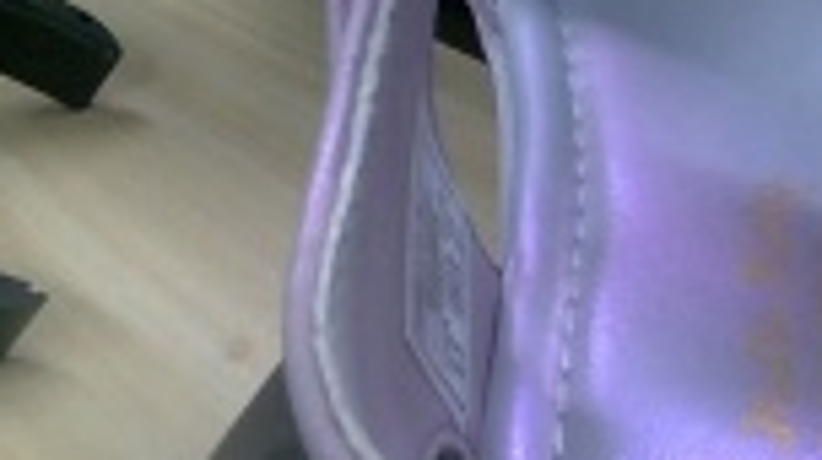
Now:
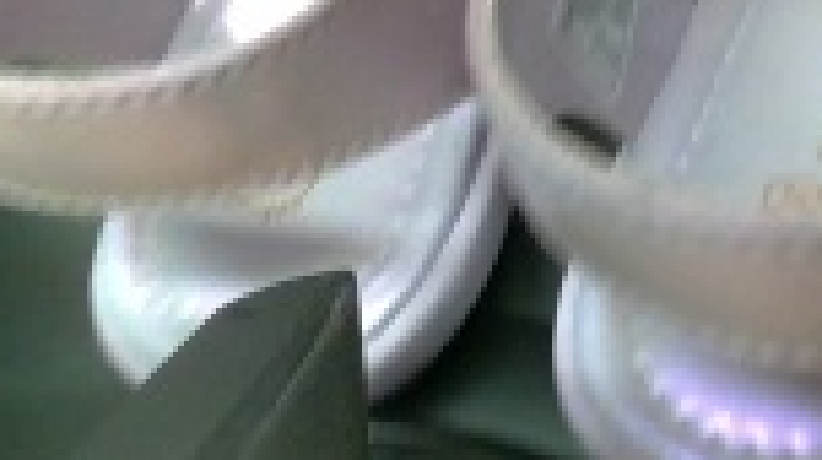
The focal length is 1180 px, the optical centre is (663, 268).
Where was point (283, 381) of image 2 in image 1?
on the gripper
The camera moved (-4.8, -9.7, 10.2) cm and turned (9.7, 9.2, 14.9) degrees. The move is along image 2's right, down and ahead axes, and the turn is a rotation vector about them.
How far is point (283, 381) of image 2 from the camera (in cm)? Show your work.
In image 1: it moves with the camera, so can't triangulate
Estimated depth ≈ 8.2 cm
